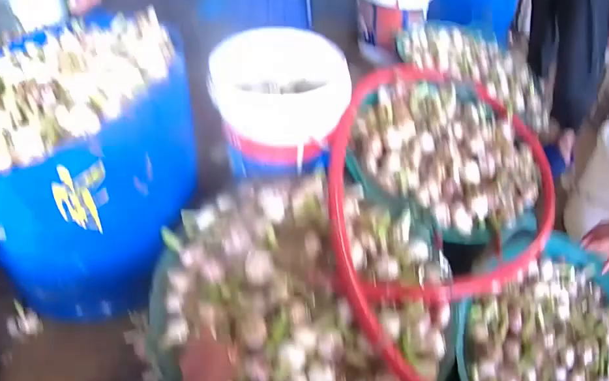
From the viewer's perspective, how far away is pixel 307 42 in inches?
36.63

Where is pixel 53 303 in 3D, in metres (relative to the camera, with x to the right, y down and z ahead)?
(-0.529, 0.241, 0.714)

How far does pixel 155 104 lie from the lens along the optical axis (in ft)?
1.98

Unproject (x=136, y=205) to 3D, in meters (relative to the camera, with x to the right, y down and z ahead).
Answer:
(-0.279, 0.024, 0.633)

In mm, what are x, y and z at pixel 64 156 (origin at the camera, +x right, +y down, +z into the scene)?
(-330, -54, 489)

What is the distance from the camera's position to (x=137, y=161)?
23.64 inches

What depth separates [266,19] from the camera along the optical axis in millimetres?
1742

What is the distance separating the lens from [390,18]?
137.8cm

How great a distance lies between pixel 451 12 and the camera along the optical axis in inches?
55.44

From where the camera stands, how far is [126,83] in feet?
1.99

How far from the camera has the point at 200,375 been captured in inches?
18.36

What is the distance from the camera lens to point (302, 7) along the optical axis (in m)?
1.75
